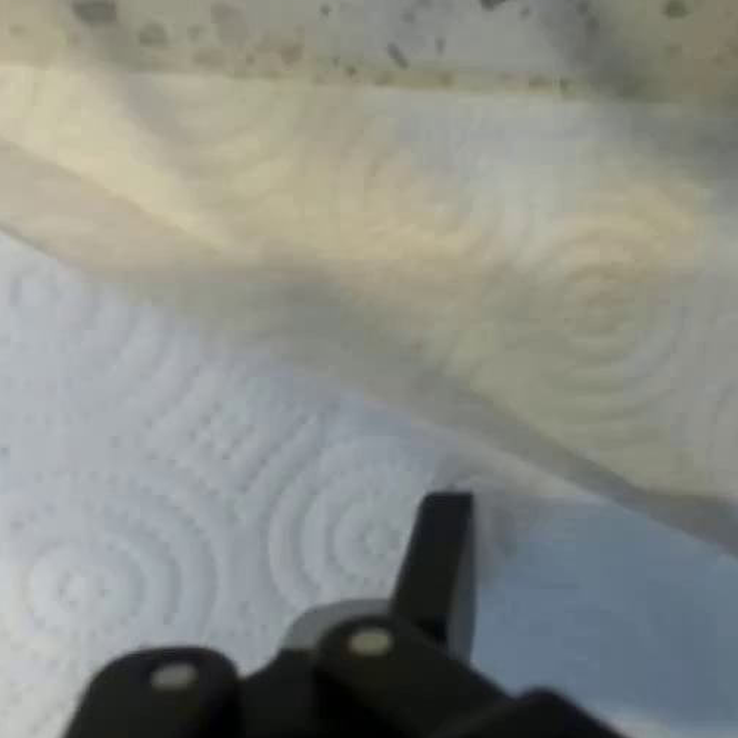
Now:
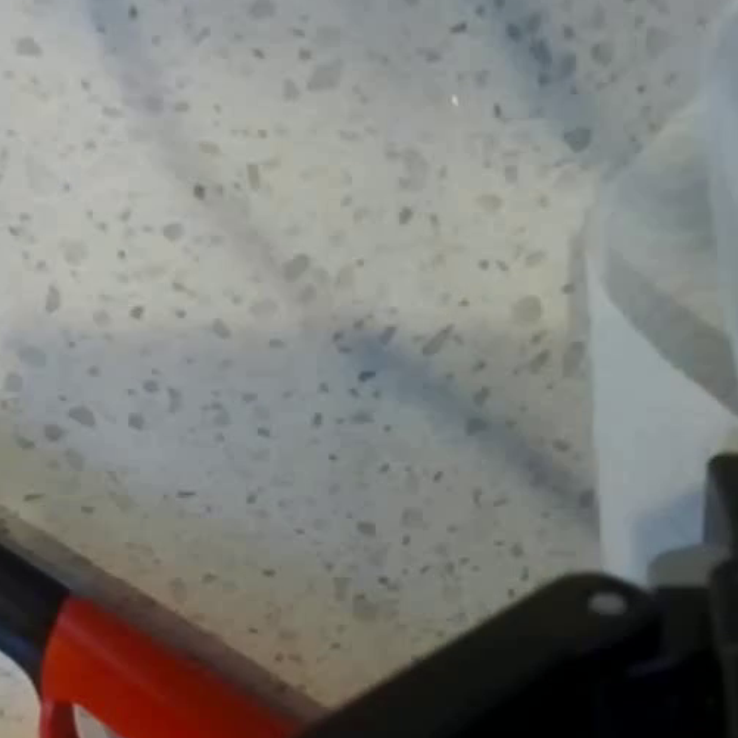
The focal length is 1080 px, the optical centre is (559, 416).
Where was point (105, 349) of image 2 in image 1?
hidden
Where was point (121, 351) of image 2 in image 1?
hidden
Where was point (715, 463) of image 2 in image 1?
moved
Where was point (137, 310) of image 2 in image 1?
hidden
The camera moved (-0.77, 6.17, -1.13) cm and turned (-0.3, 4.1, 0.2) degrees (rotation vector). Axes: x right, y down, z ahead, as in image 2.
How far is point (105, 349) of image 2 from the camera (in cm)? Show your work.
Same point in image 1: hidden, so can't triangulate
Depth ≈ 19.5 cm
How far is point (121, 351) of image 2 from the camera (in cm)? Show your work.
Same point in image 1: hidden, so can't triangulate
Depth ≈ 19.5 cm
